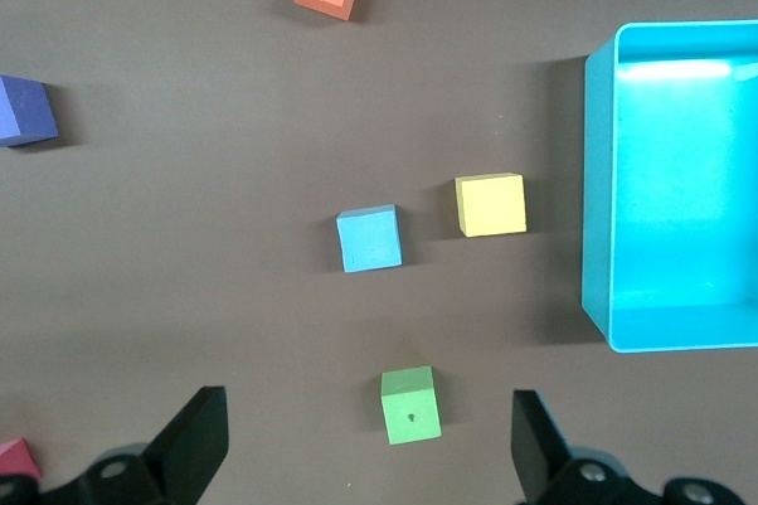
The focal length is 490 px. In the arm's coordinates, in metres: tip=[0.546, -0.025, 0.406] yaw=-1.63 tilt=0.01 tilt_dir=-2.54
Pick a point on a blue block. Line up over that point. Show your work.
Blue block: at (368, 231)
Going straight down, the gripper lands at: (389, 239)
Error right in the image ≈ -0.023 m
Error up in the image ≈ 0.010 m
Image right, in the arm's axes = (cos(yaw), sin(yaw)) = (cos(-1.63), sin(-1.63)) = (-0.059, -0.998)
Image up, in the arm's axes = (-sin(yaw), cos(yaw)) = (0.998, -0.059)
Move = error right × image right + error up × image up = -0.023 × (-0.059, -0.998) + 0.010 × (0.998, -0.059) = (0.011, 0.022) m
Goal = tip + move = (0.546, -0.025) + (0.011, 0.022) = (0.557, -0.003) m
Length of the move = √(0.011² + 0.022²) = 0.025 m
Already lined up (within 0.02 m)? 0.025 ≥ 0.02, so no
